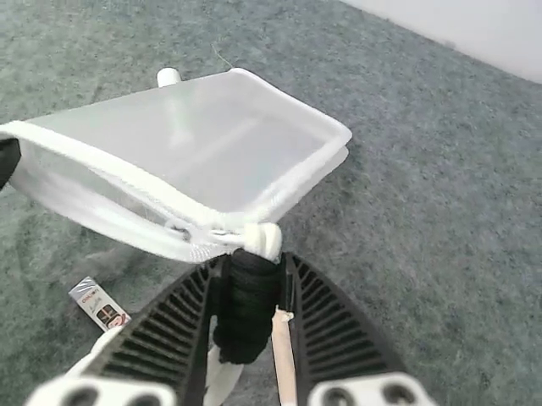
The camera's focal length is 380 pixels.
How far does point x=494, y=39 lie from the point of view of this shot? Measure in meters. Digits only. 0.363
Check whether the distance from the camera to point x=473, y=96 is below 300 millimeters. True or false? False
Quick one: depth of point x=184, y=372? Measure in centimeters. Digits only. 8.3
